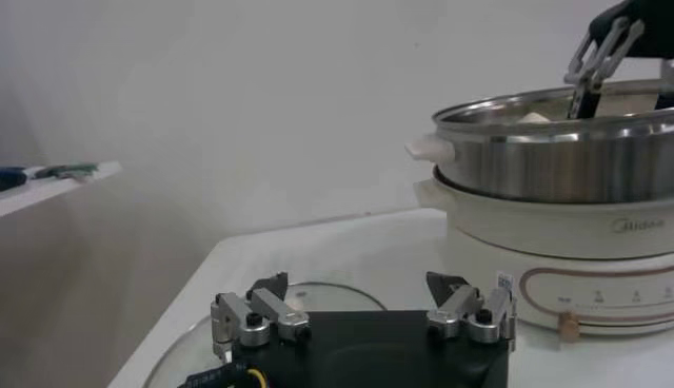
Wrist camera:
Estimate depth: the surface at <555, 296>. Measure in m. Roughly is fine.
Approximately 0.33m
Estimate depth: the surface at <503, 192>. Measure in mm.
Approximately 332mm
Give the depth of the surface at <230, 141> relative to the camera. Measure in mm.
Approximately 686mm
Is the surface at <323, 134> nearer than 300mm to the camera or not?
No
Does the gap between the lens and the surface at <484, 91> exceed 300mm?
Yes
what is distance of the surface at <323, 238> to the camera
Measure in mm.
Approximately 662mm
